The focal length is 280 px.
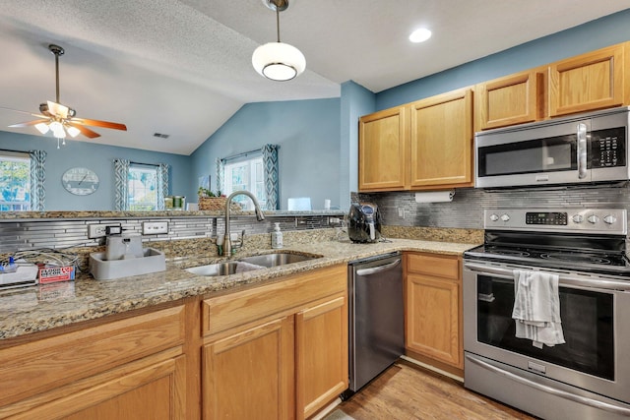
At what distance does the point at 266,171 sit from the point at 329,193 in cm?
133

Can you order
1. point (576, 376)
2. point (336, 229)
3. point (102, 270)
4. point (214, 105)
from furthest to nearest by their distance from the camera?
point (214, 105), point (336, 229), point (576, 376), point (102, 270)

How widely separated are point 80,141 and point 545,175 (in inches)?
279

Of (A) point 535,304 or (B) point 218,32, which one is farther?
(B) point 218,32

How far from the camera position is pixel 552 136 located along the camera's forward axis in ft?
5.63

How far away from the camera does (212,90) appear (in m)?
4.69

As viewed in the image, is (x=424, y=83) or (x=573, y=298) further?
(x=424, y=83)

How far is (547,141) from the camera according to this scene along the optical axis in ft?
5.71

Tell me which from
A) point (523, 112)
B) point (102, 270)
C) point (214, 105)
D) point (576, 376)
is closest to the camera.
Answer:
point (102, 270)

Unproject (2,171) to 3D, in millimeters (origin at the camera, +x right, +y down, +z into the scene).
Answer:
(-5358, -658, 4730)

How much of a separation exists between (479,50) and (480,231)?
142cm

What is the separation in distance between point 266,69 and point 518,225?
2.03 m

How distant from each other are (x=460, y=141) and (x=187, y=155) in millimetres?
6455

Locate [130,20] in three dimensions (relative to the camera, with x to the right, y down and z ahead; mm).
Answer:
(-1736, -1787, 2596)

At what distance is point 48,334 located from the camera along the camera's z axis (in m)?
0.72

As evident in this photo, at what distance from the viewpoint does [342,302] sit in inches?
62.4

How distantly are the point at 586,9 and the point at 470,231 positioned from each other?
1576mm

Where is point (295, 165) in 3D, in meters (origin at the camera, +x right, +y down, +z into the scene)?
(-0.30, -0.68, 4.25)

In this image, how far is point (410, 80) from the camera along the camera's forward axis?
8.66ft

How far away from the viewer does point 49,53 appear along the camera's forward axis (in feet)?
11.3

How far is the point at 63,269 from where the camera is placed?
108 cm

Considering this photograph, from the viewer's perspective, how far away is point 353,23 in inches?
72.2

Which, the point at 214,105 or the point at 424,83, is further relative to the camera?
the point at 214,105
